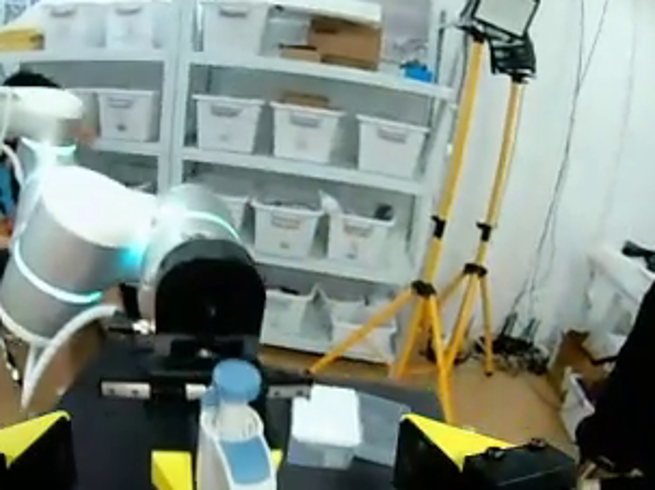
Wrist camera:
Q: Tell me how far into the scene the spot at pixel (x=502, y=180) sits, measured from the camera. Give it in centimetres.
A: 196
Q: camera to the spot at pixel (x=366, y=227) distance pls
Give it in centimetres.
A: 194
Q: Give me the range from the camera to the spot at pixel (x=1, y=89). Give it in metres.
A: 0.55
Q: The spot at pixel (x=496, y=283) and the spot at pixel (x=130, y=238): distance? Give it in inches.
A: 98
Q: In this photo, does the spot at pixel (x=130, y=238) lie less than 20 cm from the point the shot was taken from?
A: No
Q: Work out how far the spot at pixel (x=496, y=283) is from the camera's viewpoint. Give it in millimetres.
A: 2569
